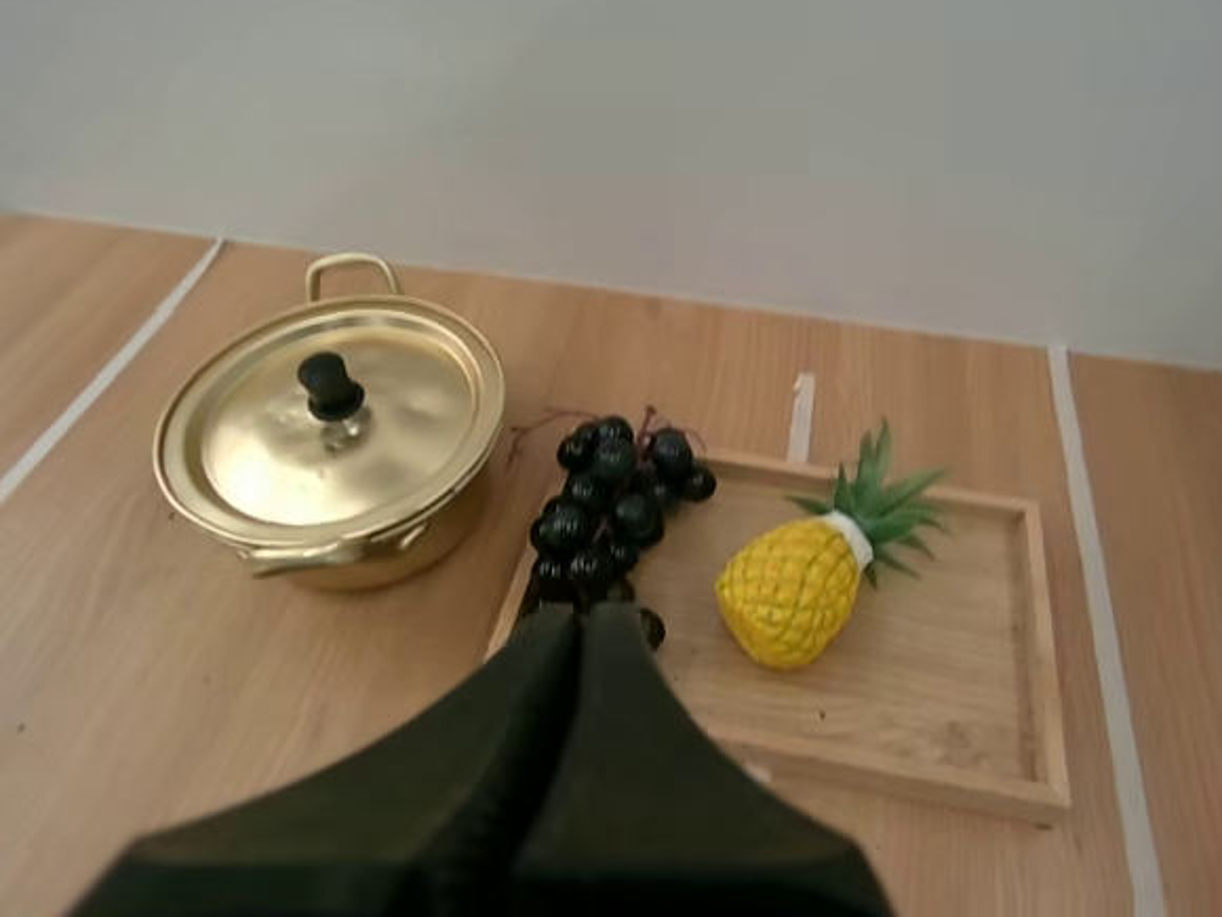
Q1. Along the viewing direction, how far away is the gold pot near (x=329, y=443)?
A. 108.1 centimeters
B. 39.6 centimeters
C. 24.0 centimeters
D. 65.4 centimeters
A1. B.

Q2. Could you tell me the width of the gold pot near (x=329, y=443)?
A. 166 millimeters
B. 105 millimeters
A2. A.

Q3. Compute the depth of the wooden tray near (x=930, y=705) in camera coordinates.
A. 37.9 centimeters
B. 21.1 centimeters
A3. A.

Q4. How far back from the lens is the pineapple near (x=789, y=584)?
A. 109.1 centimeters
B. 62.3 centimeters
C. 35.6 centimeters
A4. C.

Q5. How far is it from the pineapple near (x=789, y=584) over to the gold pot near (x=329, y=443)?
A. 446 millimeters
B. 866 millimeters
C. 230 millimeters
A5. C.

